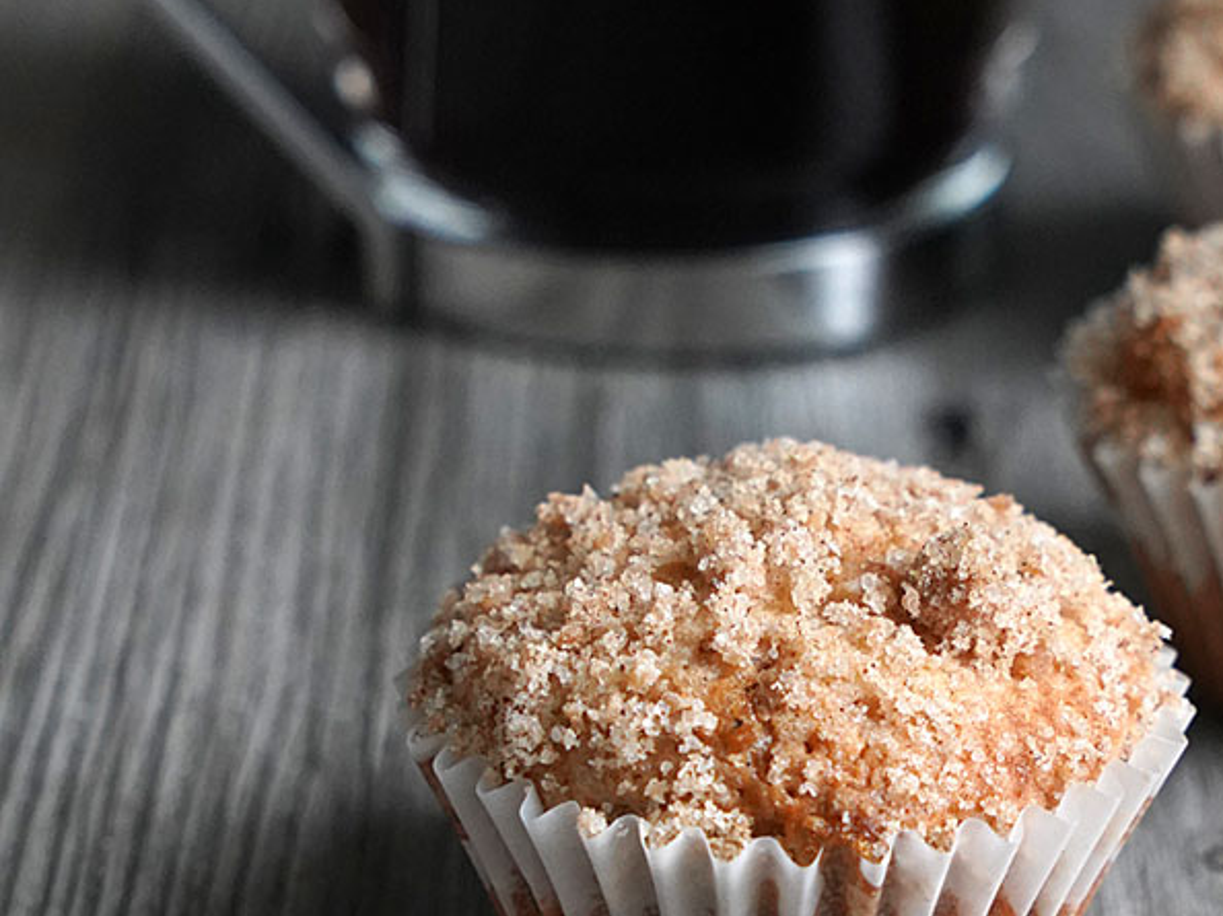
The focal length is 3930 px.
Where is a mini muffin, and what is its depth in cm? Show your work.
Position in the image: (789, 766)
Edges: (416, 760), (1170, 766)
Size in pixels = √((1170 − 416)² + (766 − 760)²) = 754 px
True size ≈ 4.9 cm
Distance = focal length × true size / size in pixels = 3930 × 4.9 / 754 = 25.5 cm
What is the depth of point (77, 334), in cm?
36.0
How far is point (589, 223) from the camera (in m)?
0.349
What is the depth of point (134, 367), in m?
0.355
